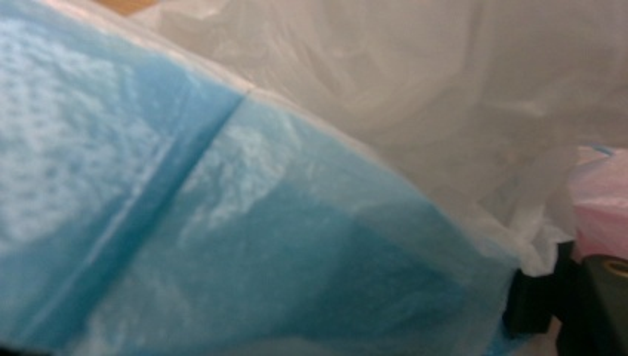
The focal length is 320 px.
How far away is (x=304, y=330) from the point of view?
7.9 centimetres
